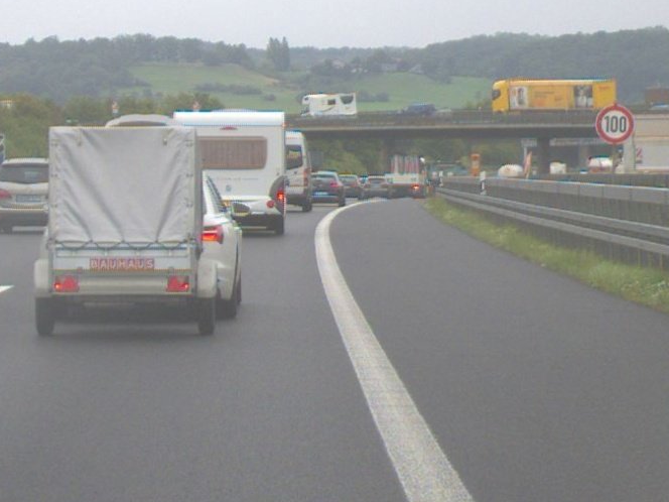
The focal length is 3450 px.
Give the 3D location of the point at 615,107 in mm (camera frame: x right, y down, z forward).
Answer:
(5336, -2701, 65659)

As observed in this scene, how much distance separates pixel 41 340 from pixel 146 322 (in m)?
0.92

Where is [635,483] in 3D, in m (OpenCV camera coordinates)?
(1.39, 1.07, 16.04)

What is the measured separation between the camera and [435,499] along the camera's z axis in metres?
15.3

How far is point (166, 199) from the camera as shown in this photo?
93.8ft

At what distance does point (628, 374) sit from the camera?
24520 millimetres

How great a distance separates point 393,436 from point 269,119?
50.9 metres

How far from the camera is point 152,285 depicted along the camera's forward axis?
94.0 ft

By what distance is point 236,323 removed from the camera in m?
29.1

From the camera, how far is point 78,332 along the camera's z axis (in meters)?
29.2

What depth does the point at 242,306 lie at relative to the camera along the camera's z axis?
29284mm

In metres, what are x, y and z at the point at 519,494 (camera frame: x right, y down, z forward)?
(0.83, 1.08, 15.55)

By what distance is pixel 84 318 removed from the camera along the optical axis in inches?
1162

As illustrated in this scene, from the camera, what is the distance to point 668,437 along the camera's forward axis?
18.8m
